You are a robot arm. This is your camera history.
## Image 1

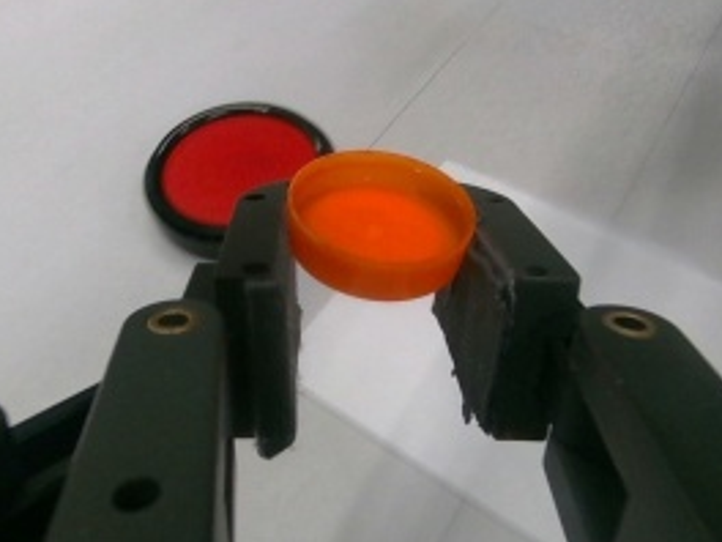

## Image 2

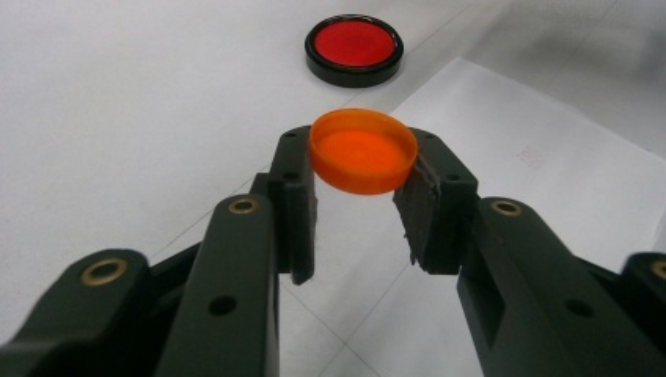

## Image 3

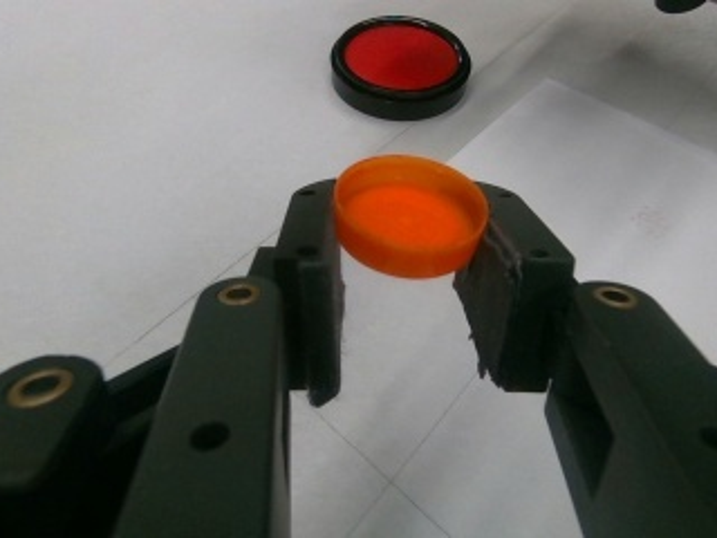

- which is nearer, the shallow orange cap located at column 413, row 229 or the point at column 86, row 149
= shallow orange cap located at column 413, row 229
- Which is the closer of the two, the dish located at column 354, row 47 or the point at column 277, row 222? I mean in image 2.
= point at column 277, row 222
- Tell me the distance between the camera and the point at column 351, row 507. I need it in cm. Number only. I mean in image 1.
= 15.6
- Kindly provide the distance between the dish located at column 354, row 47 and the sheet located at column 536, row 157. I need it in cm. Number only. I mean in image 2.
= 13.7
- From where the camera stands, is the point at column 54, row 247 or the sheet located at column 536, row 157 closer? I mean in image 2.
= point at column 54, row 247
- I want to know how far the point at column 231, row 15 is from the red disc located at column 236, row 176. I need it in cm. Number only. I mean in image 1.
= 12.2
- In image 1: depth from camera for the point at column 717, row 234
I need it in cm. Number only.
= 21.2
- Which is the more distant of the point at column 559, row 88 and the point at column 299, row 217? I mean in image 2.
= point at column 559, row 88
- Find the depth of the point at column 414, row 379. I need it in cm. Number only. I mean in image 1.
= 17.8
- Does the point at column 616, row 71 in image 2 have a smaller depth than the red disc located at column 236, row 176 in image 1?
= no
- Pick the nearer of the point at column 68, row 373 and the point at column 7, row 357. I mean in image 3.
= point at column 68, row 373
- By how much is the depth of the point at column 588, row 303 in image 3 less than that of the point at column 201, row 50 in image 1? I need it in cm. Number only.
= 19.7
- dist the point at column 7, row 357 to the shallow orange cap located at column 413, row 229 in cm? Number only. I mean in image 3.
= 14.4
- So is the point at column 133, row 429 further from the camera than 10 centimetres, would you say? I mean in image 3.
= no
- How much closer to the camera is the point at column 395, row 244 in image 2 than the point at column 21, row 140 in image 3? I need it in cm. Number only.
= 5.0
